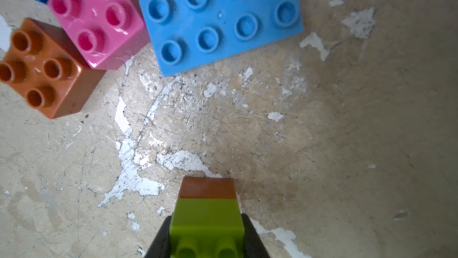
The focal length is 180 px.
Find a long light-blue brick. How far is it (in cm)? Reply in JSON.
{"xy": [221, 18], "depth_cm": 7.8}
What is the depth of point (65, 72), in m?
0.082
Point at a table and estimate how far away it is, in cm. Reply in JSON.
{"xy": [337, 129], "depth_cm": 10.3}
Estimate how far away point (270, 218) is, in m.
0.117
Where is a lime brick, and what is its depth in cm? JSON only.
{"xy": [206, 234], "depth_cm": 7.7}
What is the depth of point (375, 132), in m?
0.102
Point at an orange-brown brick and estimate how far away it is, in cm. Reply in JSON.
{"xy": [207, 188], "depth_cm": 10.3}
